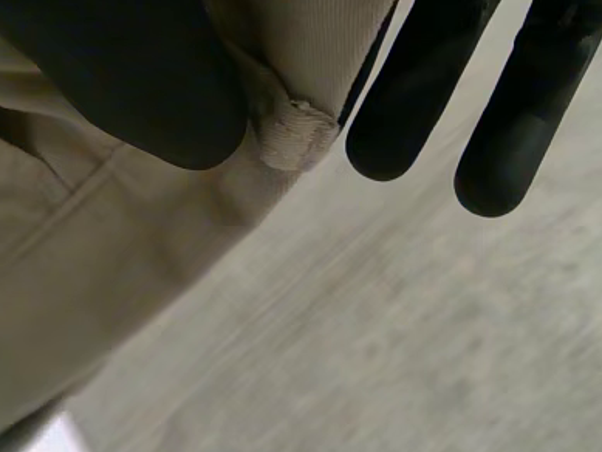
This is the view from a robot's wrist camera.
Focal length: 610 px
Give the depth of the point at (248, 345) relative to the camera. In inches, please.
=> about 29 inches
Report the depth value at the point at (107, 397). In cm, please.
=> about 78 centimetres
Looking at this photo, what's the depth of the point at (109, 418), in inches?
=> about 30 inches
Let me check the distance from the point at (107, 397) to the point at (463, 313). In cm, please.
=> about 45 centimetres
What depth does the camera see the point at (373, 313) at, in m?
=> about 0.71 metres
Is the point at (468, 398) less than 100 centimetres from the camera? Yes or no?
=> yes
